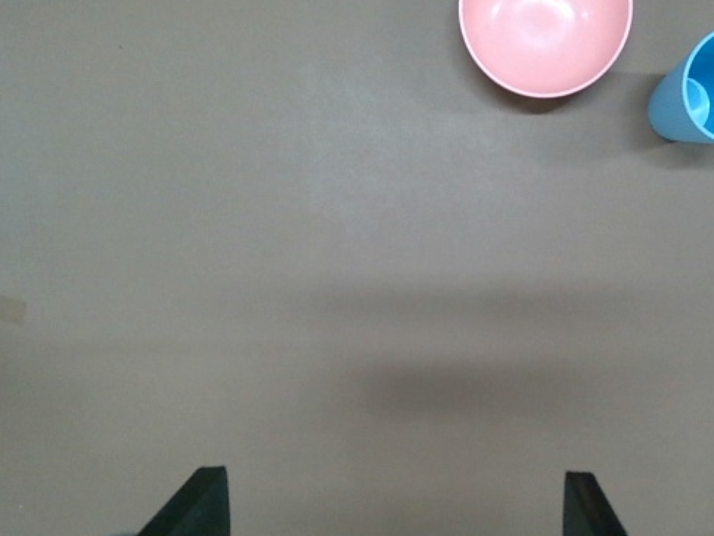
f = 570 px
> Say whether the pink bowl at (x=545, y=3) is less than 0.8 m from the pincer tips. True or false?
true
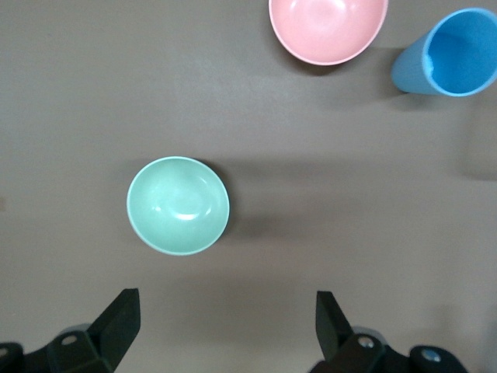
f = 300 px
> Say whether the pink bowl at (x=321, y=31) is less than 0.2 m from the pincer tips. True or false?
false
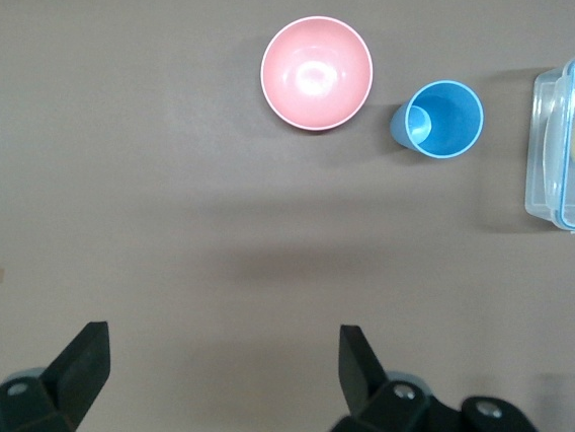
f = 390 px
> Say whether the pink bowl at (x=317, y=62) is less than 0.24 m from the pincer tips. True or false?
false
